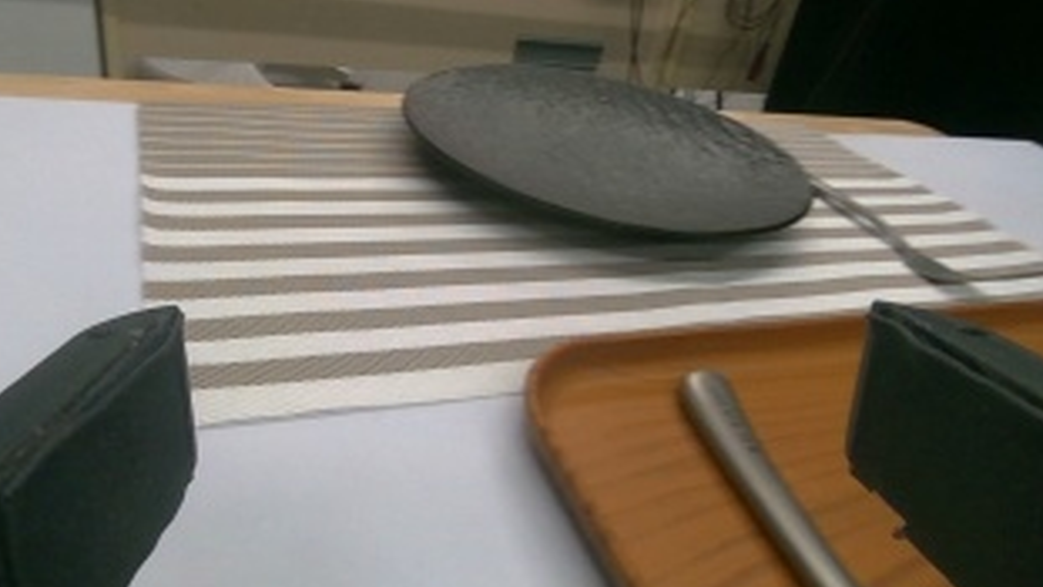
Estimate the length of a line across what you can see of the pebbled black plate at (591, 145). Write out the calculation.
Physical size ≈ 20.1 cm
Edges: (403, 100), (810, 202)
Apparent size = √((810 - 403)² + (202 - 100)²) = 420 px
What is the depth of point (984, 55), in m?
1.310
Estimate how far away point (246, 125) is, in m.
0.362
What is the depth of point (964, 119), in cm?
133.1
